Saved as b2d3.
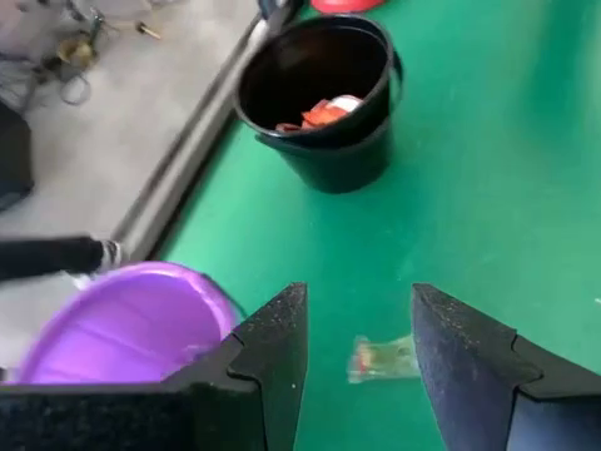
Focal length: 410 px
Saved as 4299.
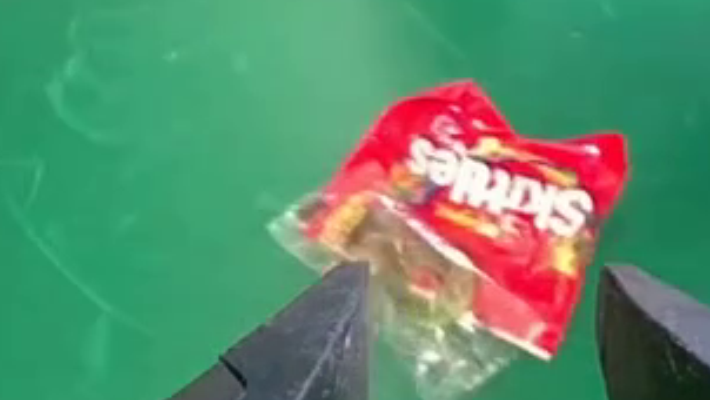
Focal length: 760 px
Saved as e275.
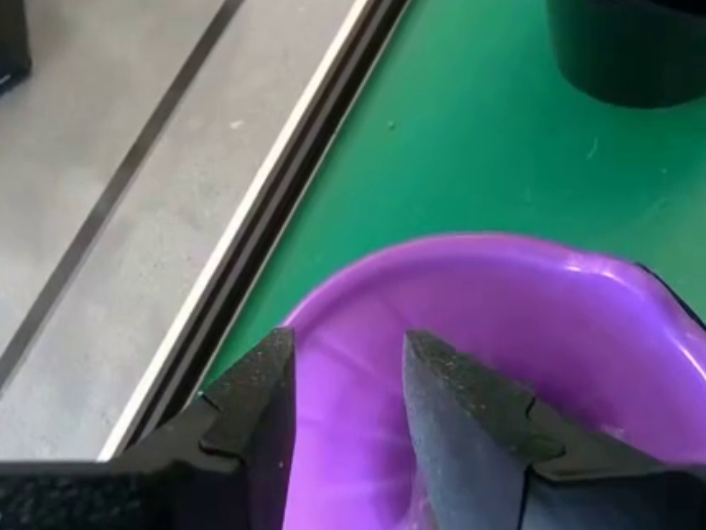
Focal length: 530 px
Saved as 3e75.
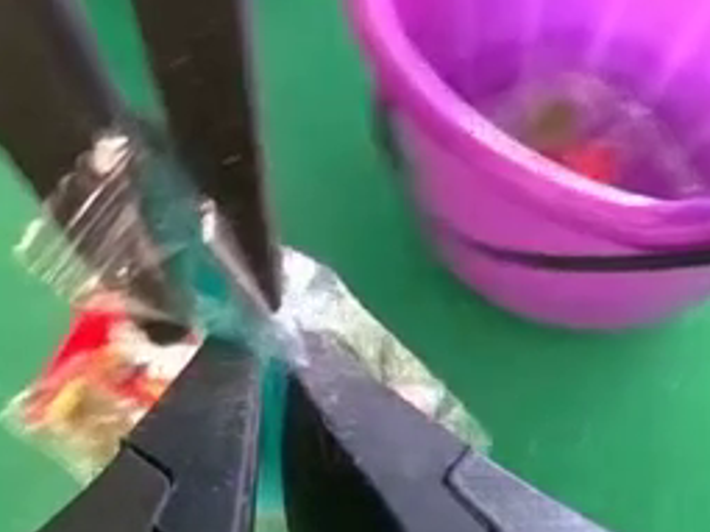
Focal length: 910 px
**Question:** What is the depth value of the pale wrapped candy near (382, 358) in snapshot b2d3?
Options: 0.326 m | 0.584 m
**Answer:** 0.326 m

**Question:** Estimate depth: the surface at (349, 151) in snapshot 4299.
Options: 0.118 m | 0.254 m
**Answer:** 0.254 m

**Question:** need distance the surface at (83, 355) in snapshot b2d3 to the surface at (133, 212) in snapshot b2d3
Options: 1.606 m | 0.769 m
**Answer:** 1.606 m

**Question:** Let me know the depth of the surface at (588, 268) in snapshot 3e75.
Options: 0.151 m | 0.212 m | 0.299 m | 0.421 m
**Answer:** 0.212 m

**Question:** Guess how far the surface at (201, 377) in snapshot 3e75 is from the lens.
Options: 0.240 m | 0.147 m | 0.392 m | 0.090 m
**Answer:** 0.090 m

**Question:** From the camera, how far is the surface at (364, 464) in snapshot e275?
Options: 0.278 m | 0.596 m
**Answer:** 0.278 m

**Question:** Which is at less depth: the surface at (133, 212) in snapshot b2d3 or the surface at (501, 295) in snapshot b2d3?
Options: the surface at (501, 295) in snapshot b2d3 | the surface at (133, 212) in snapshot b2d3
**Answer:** the surface at (501, 295) in snapshot b2d3

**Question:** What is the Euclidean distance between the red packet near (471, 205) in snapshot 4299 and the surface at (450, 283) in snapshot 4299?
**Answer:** 0.024 m

